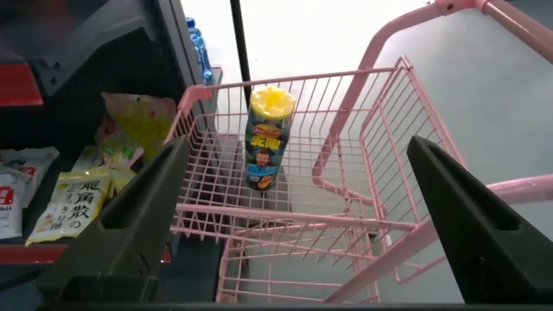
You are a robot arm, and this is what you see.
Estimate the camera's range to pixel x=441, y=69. 1841 mm
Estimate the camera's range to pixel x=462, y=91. 1686 mm
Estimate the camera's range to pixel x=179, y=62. 581 mm
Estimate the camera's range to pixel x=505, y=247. 72 mm
